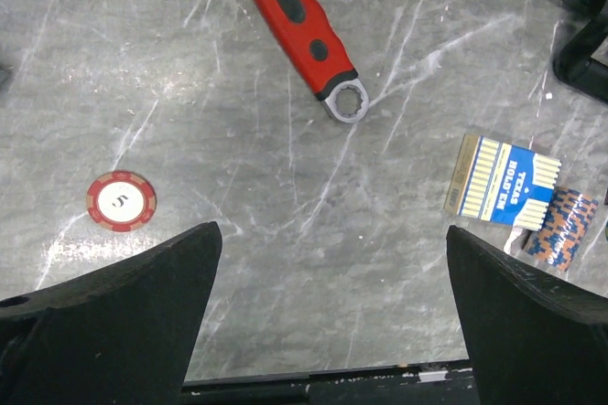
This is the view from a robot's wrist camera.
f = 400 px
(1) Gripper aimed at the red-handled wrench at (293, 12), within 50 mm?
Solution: Yes.
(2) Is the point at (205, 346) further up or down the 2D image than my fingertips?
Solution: Down.
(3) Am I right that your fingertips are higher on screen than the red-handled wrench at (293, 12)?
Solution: No.
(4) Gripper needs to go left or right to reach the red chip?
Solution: left
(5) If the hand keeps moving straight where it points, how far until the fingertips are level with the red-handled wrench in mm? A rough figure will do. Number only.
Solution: 164
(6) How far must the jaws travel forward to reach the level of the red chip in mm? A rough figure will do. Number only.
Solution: 74
